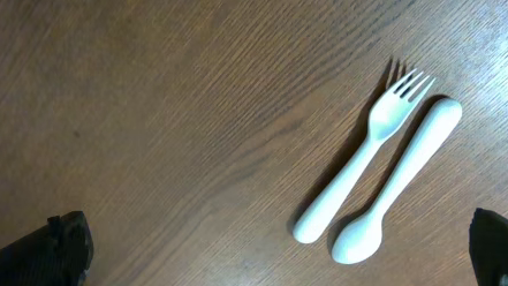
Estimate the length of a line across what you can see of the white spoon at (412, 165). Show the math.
True size ≈ 15.5 cm
Edges: (342, 263), (459, 102)
Apparent size = √((459 - 342)² + (263 - 102)²) = 199 px
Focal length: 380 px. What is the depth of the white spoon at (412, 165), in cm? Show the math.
Distance from the camera = focal length · true size / apparent size = 380 · 15.5 / 199 = 29.6 cm
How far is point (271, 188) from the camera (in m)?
0.284
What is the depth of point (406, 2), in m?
0.235
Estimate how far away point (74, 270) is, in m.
0.088
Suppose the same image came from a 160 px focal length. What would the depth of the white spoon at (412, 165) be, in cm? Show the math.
Distance from the camera = focal length · true size / apparent size = 160 · 15.5 / 199 = 12.5 cm
